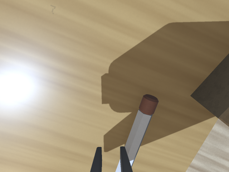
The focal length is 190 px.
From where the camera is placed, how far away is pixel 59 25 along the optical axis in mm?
96

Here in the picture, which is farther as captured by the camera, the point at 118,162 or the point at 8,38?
the point at 118,162

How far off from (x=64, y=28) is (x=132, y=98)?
53mm

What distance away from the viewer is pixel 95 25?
0.318ft

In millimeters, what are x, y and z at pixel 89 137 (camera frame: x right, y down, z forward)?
(-15, 31, 117)

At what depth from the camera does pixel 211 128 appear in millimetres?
121

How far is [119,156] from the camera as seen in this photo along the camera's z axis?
12.3cm

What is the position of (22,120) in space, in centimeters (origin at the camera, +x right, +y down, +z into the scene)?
(-5.3, 2.0, 11.0)

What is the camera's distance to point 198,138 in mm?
123

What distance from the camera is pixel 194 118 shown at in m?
0.118

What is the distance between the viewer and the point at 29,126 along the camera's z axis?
11.2 centimetres

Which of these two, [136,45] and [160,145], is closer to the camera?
[136,45]

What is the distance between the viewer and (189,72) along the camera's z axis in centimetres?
10.9

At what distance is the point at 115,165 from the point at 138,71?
6.5cm

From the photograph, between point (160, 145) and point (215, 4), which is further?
point (160, 145)

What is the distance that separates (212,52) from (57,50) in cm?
8.4

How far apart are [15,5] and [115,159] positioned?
10.4 centimetres
